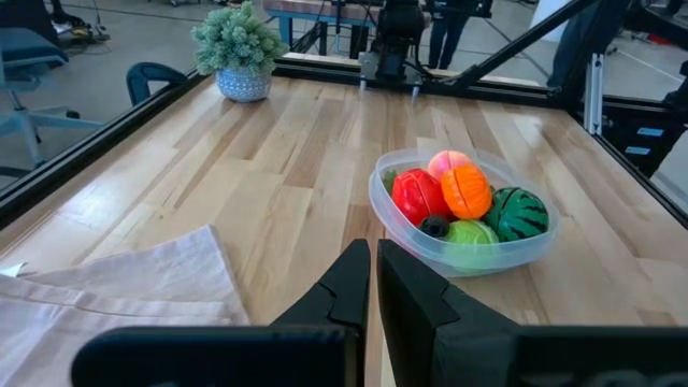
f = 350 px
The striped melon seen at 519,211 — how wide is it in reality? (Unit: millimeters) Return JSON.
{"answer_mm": 55}
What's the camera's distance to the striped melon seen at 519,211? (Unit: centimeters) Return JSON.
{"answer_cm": 31}
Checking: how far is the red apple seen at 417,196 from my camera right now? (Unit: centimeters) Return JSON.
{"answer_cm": 34}
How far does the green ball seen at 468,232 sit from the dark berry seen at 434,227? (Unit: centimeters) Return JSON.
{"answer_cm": 3}
